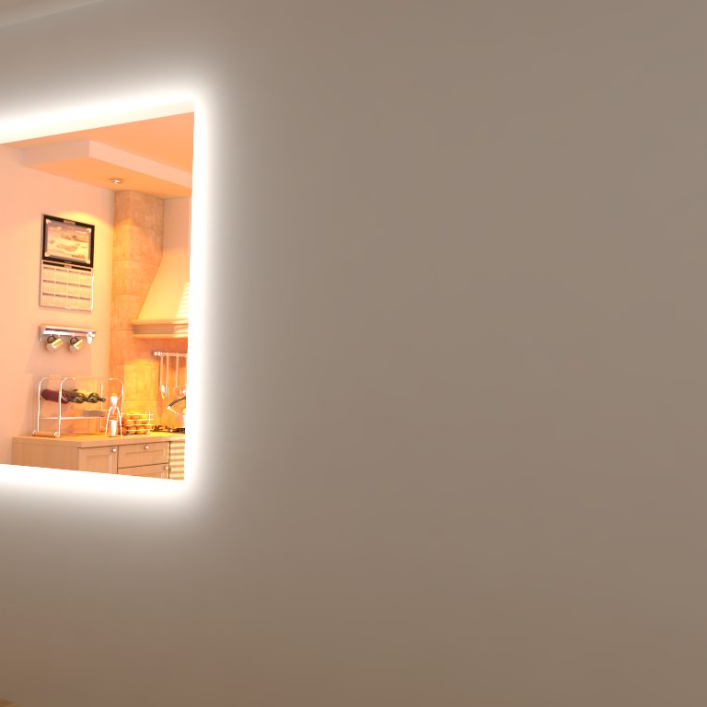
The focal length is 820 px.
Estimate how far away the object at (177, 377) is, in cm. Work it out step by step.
Opposite edges: (179, 354), (176, 397)
Real span ≈ 32.7 cm
Apparent span = √((179 - 176)² + (397 - 354)²) = 43 px
Distance from the camera = focal length × real span / apparent span = 820 × 32.7 / 43 = 623.6 cm
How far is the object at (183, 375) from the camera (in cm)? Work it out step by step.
Opposite edges: (183, 355), (182, 396)
Real span ≈ 31.2 cm
Apparent span = √((183 - 182)² + (396 - 355)²) = 41 px
Distance from the camera = focal length × real span / apparent span = 820 × 31.2 / 41 = 624.0 cm
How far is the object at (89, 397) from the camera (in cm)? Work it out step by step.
Opposite edges: (72, 398), (105, 398)
Real span ≈ 22.4 cm
Apparent span = 105 - 72 = 33 px
Distance from the camera = focal length × real span / apparent span = 820 × 22.4 / 33 = 556.6 cm
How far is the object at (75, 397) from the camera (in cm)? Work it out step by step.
Opposite edges: (60, 396), (95, 396)
Real span ≈ 22.8 cm
Apparent span = 95 - 60 = 35 px
Distance from the camera = focal length × real span / apparent span = 820 × 22.8 / 35 = 534.2 cm
